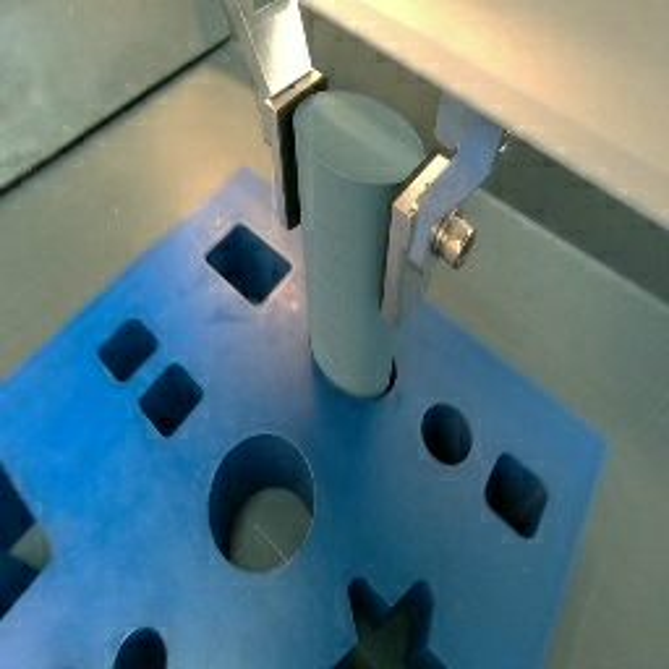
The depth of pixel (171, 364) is 0.195 m.
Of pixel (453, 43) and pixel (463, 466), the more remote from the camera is pixel (463, 466).
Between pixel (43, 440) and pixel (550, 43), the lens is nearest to pixel (550, 43).
